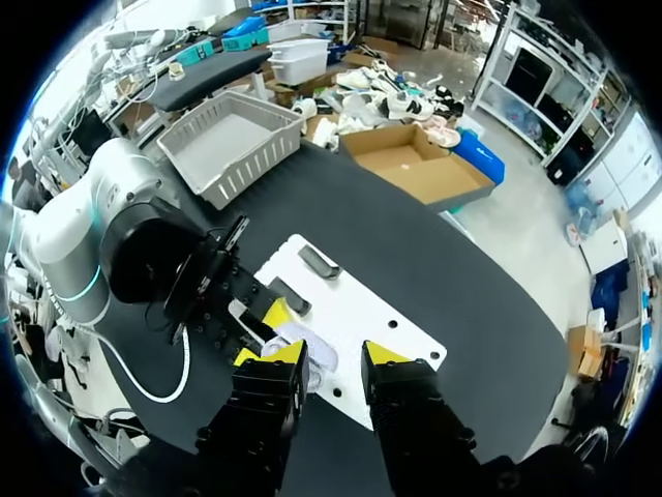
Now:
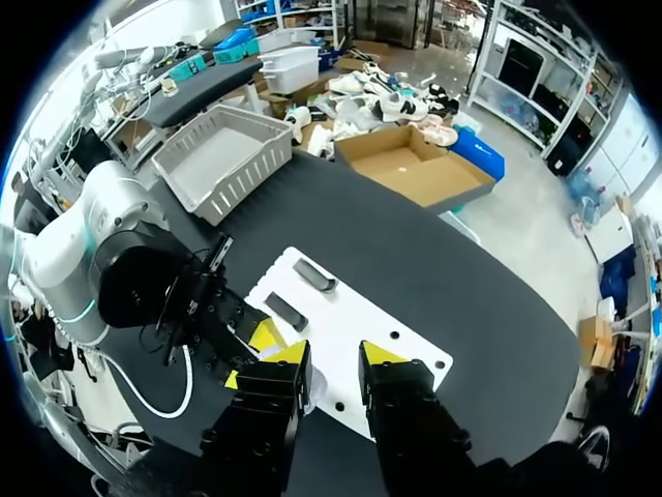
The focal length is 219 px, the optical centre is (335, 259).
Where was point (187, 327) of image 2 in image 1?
[198, 305]
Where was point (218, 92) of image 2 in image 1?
[226, 79]
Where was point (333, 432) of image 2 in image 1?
[330, 419]
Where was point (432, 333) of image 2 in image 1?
[429, 325]
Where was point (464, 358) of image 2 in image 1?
[458, 352]
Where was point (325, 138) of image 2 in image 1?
[330, 131]
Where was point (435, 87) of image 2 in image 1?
[442, 89]
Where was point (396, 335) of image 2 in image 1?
[394, 324]
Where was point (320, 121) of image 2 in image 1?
[325, 114]
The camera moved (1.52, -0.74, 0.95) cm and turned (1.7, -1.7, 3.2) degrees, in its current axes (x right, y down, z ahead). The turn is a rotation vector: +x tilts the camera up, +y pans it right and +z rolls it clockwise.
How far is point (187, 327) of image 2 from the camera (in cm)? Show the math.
In image 1: (198, 305)
Lens distortion: too large to triangulate
Depth ≈ 13.9 cm
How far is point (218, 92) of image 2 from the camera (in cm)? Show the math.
In image 1: (226, 79)
Lens distortion: too large to triangulate
Depth ≈ 78.9 cm
